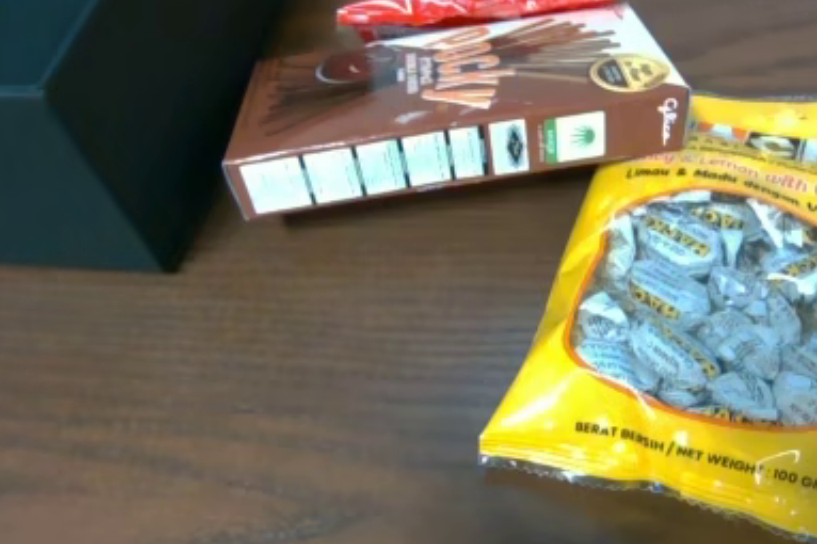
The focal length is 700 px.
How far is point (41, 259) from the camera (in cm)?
24.2
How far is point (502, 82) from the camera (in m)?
0.23
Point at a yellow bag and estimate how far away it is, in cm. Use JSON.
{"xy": [702, 387], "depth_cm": 17.9}
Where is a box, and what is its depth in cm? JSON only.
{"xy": [474, 105], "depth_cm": 21.8}
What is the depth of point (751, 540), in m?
0.18
